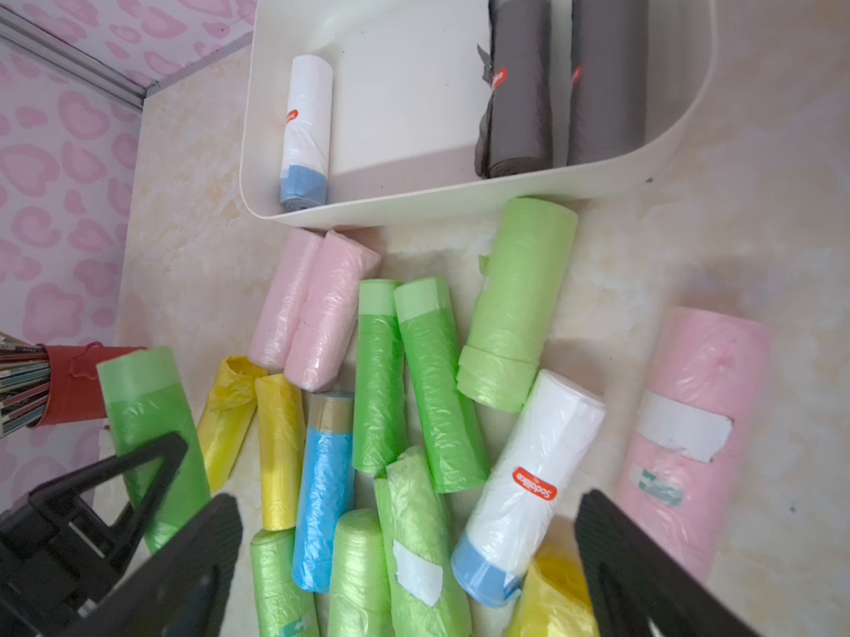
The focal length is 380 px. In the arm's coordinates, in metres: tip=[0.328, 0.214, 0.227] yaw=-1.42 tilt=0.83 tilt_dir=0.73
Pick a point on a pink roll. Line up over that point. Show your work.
Pink roll: pixel (710, 365)
Going straight down, the gripper lands at: (542, 435)
Gap right in the picture: about 0.087 m
Gap up in the picture: about 0.039 m
Picture right, in the arm's axes = (cos(yaw), sin(yaw)) = (cos(-1.42), sin(-1.42)) = (0.150, -0.989)
Picture up, in the arm's axes = (-sin(yaw), cos(yaw)) = (0.989, 0.150)
Move = gap right * picture right + gap up * picture up = 0.087 * (0.150, -0.989) + 0.039 * (0.989, 0.150) = (0.052, -0.080) m
New position = tip + move = (0.328, 0.214) + (0.052, -0.080) = (0.380, 0.134) m
Distance to move = sqrt(0.052^2 + (-0.080)^2) = 0.095 m
Lined up before moving (within 0.02 m)? 0.095 >= 0.02, so no
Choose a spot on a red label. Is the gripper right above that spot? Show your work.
Red label: pixel (532, 484)
Going straight down, the gripper lands at: (542, 435)
Gap right in the picture: about -0.008 m
Gap up in the picture: about -0.028 m
Picture right, in the arm's axes = (cos(yaw), sin(yaw)) = (cos(-1.42), sin(-1.42)) = (0.150, -0.989)
Picture up, in the arm's axes = (-sin(yaw), cos(yaw)) = (0.989, 0.150)
Move = gap right * picture right + gap up * picture up = -0.008 * (0.150, -0.989) + (-0.028) * (0.989, 0.150) = (-0.029, 0.004) m
New position = tip + move = (0.328, 0.214) + (-0.029, 0.004) = (0.299, 0.218) m
Distance to move = sqrt((-0.029)^2 + 0.004^2) = 0.029 m
Lined up (within 0.02 m)? 0.029 >= 0.02, so no
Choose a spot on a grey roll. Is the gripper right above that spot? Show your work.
Grey roll: pixel (608, 115)
Going straight down, the gripper lands at: (542, 435)
Gap right in the picture: about 0.053 m
Gap up in the picture: about 0.184 m
Picture right, in the arm's axes = (cos(yaw), sin(yaw)) = (cos(-1.42), sin(-1.42)) = (0.150, -0.989)
Picture up, in the arm's axes = (-sin(yaw), cos(yaw)) = (0.989, 0.150)
Move = gap right * picture right + gap up * picture up = 0.053 * (0.150, -0.989) + 0.184 * (0.989, 0.150) = (0.190, -0.025) m
New position = tip + move = (0.328, 0.214) + (0.190, -0.025) = (0.518, 0.189) m
Distance to move = sqrt(0.190^2 + (-0.025)^2) = 0.192 m
Lined up (within 0.02 m)? 0.192 >= 0.02, so no
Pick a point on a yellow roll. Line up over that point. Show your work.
Yellow roll: pixel (282, 427)
Going straight down, the gripper lands at: (542, 435)
Gap right in the picture: about -0.230 m
Gap up in the picture: about -0.011 m, ignoring height (the point only appears above the landing spot because of the viewpoint)
Picture right, in the arm's axes = (cos(yaw), sin(yaw)) = (cos(-1.42), sin(-1.42)) = (0.150, -0.989)
Picture up, in the arm's axes = (-sin(yaw), cos(yaw)) = (0.989, 0.150)
Move = gap right * picture right + gap up * picture up = -0.230 * (0.150, -0.989) + (-0.011) * (0.989, 0.150) = (-0.045, 0.226) m
New position = tip + move = (0.328, 0.214) + (-0.045, 0.226) = (0.283, 0.440) m
Distance to move = sqrt((-0.045)^2 + 0.226^2) = 0.230 m
Lined up before moving (within 0.02 m)? 0.230 >= 0.02, so no
